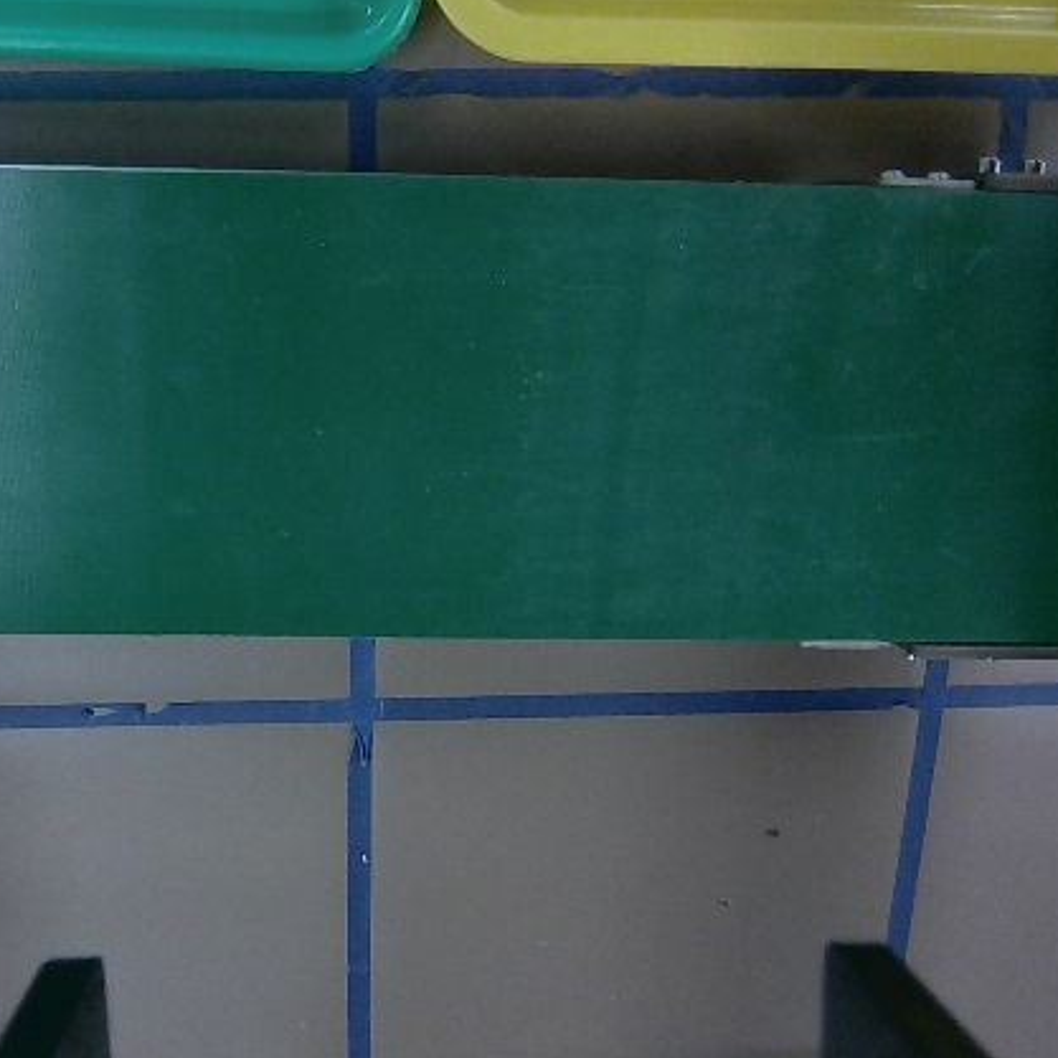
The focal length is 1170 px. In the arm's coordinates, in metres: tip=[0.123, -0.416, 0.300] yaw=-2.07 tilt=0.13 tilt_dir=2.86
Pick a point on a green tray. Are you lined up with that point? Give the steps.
Green tray: at (209, 6)
Spot straight below the gripper: (388, 576)
Error right in the picture ~ -0.056 m
Error up in the picture ~ 0.189 m
Picture right, in the arm's axes = (cos(yaw), sin(yaw)) = (cos(-2.07), sin(-2.07)) = (-0.479, -0.878)
Picture up, in the arm's axes = (-sin(yaw), cos(yaw)) = (0.878, -0.479)
Move = error right * picture right + error up * picture up = -0.056 * (-0.479, -0.878) + 0.189 * (0.878, -0.479) = (0.193, -0.041) m
Goal = tip + move = (0.123, -0.416) + (0.193, -0.041) = (0.316, -0.457) m
Length of the move = sqrt(0.193**2 + (-0.041)**2) = 0.197 m
Lined up (within 0.02 m)? 0.197 >= 0.02, so no
